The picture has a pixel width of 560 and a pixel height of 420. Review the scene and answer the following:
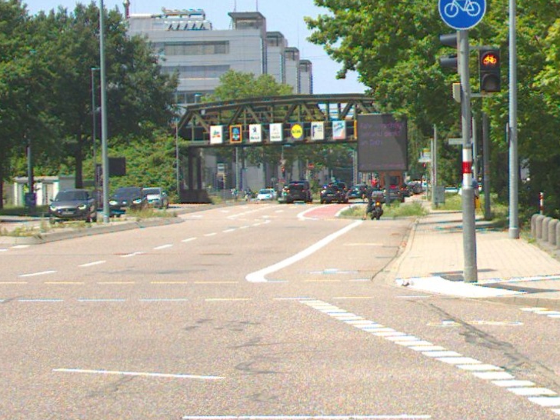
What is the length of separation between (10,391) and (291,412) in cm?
241

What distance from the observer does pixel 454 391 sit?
16589 mm

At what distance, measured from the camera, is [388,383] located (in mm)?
17379

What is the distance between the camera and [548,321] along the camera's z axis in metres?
24.4

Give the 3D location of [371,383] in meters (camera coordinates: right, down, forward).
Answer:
(0.60, 1.14, 17.39)

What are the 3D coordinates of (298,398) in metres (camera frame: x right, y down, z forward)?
(0.12, 1.16, 16.25)

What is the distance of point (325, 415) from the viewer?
15306mm

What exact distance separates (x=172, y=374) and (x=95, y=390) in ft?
4.25

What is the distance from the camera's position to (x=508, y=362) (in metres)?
18.8

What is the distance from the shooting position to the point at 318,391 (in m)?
16.9

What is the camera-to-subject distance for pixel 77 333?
23.0 meters

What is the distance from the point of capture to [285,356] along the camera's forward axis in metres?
19.9

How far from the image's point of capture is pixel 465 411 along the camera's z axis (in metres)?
15.3

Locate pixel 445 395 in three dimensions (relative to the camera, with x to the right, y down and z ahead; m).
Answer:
(1.02, 1.14, 16.30)
